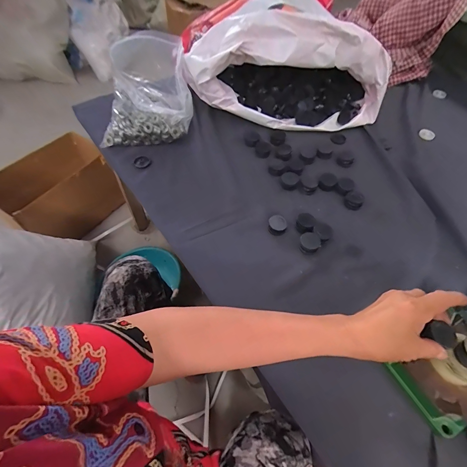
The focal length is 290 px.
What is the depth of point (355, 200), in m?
0.555
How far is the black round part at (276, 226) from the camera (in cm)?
51.3
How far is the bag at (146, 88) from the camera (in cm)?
63.0
